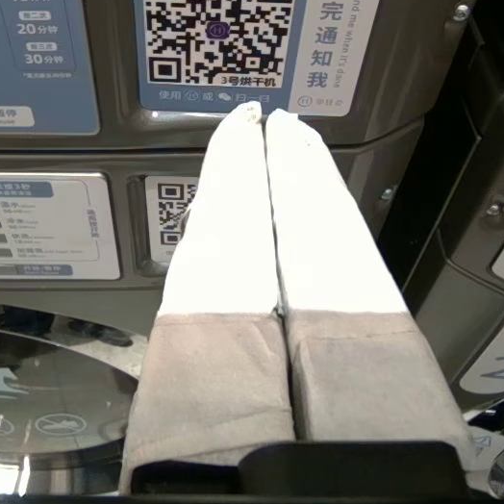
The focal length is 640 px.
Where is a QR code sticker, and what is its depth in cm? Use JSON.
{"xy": [219, 9], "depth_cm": 25.5}
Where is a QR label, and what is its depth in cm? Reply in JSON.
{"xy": [168, 189], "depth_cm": 34.5}
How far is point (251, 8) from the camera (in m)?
0.255
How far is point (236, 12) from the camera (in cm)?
25.7
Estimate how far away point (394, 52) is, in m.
0.277
